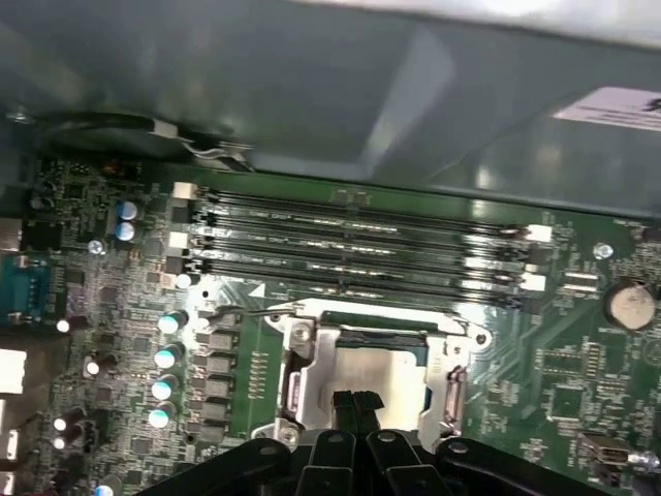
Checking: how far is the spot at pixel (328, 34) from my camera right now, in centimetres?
6.9 centimetres or so.
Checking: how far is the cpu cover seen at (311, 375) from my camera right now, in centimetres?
17.5 centimetres or so.
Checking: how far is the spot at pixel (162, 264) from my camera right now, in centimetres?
18.2 centimetres or so.
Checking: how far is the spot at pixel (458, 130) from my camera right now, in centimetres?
10.3 centimetres or so.
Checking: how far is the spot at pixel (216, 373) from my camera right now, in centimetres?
18.2 centimetres or so.
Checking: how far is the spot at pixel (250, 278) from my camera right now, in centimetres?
18.3 centimetres or so.
